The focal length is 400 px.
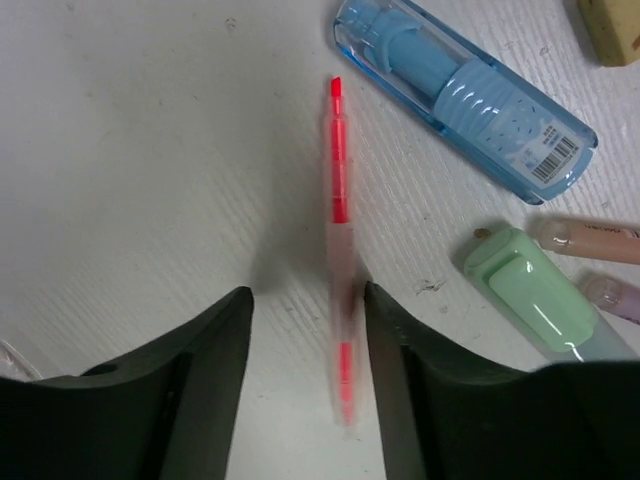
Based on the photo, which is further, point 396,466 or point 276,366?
point 276,366

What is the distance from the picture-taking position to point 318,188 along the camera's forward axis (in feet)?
0.447

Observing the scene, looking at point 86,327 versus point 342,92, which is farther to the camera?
point 86,327

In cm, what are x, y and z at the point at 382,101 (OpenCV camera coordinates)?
(1.9, -4.4, 12.3)

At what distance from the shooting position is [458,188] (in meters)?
0.132

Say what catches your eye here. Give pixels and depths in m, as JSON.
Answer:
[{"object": "yellow block", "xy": [612, 25], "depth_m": 0.102}, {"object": "purple pen", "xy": [612, 296], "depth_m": 0.134}, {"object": "orange pen", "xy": [590, 238], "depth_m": 0.125}, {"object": "blue marker", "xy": [460, 111], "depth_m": 0.111}, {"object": "thin red pen", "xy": [340, 231], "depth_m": 0.141}, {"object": "green marker", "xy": [540, 295], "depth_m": 0.128}]

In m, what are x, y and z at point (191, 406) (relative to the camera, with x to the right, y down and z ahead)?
(-0.027, 0.034, 0.081)

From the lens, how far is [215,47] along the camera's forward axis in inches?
4.81

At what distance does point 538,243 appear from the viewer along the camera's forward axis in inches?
5.34

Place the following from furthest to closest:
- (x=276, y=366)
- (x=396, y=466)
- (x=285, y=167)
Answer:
(x=276, y=366) > (x=285, y=167) > (x=396, y=466)

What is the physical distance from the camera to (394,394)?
89 mm

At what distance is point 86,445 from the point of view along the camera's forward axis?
0.051 m

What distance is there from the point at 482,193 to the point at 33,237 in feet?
0.560

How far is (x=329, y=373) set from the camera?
167 mm

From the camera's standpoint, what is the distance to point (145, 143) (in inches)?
5.37

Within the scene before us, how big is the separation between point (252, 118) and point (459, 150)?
68 millimetres

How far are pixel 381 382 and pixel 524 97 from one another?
0.289 feet

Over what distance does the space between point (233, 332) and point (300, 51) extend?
87 mm
